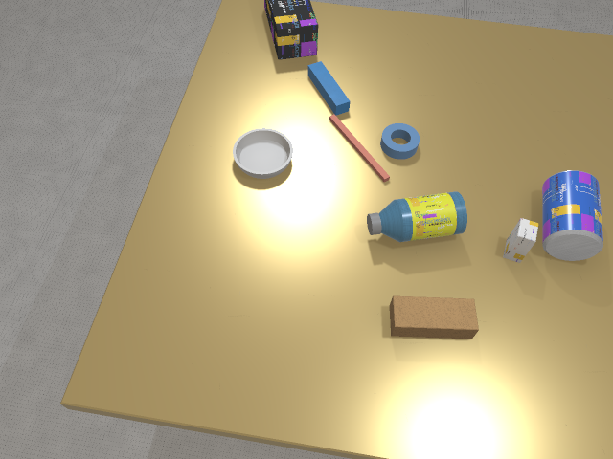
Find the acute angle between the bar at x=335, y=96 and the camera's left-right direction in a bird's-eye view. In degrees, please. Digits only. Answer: 65
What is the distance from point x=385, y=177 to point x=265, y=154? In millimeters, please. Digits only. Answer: 191
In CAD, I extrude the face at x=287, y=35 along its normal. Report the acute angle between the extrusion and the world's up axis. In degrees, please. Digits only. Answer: 90
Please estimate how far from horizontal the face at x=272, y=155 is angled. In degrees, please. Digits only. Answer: 0
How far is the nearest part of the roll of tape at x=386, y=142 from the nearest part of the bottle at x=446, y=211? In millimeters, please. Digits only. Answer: 101
